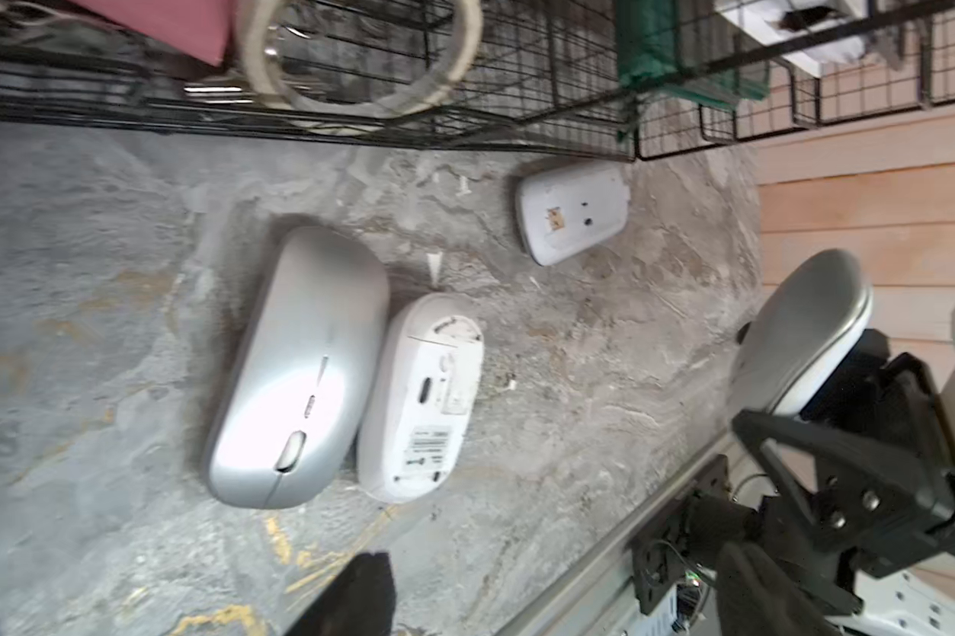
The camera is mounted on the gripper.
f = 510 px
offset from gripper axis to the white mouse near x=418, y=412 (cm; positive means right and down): [-6.4, 7.5]
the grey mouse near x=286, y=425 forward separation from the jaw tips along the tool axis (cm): 9.4
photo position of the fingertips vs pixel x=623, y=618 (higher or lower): higher
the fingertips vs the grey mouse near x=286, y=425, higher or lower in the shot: lower
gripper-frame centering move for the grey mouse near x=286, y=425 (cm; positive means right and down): [-10.6, 5.3]
